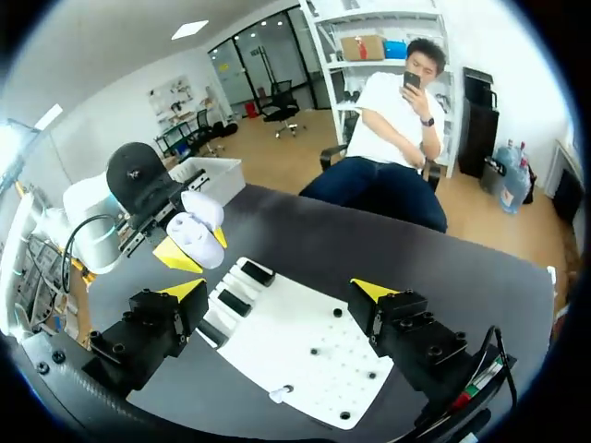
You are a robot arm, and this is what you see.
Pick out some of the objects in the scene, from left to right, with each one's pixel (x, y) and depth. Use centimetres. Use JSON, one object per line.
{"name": "small white plastic part", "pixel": [194, 238], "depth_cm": 12.4}
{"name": "black office chair", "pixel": [204, 134], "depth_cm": 306.0}
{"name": "small white plastic part", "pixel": [206, 209], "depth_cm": 12.7}
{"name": "white plastic bin", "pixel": [225, 176], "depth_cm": 47.5}
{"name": "black office chair", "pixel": [283, 106], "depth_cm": 258.2}
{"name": "white perforated board", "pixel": [302, 338], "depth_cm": 21.7}
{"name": "black office chair", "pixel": [375, 199], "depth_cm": 77.5}

